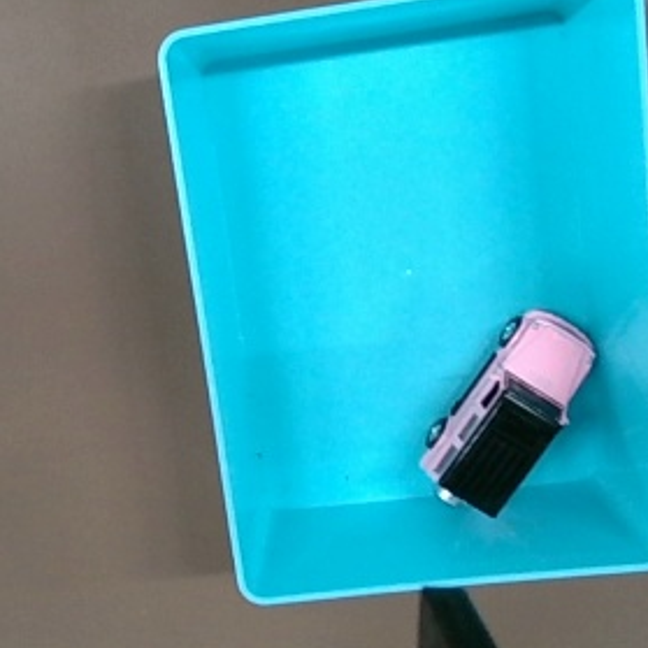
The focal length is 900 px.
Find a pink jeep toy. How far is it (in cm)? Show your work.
Location: (505, 421)
Edge pixels: (446, 498), (571, 325)
Span in pixels = √((571 - 446)² + (498 - 325)²) = 213 px
Real span ≈ 12.8 cm
Distance = focal length · real span / span in pixels = 900 · 12.8 / 213 = 54.1 cm
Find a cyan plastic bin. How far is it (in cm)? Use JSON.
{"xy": [412, 170], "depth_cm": 56.8}
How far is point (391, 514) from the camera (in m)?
0.589
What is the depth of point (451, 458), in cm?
52.5
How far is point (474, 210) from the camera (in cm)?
56.9
